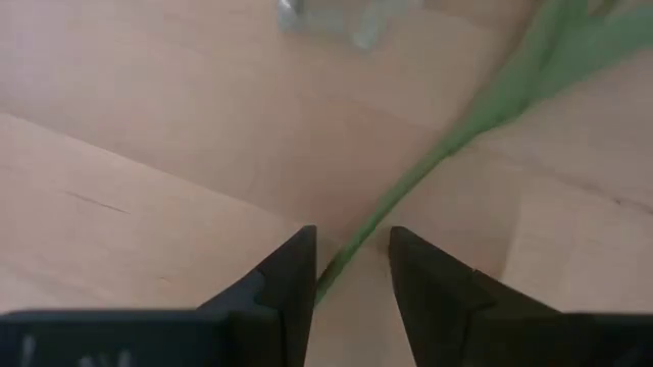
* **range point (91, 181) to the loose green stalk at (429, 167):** 12 cm.
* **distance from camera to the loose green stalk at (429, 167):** 11 cm.
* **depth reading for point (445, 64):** 12 cm.
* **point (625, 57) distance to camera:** 12 cm.
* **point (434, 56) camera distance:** 12 cm.
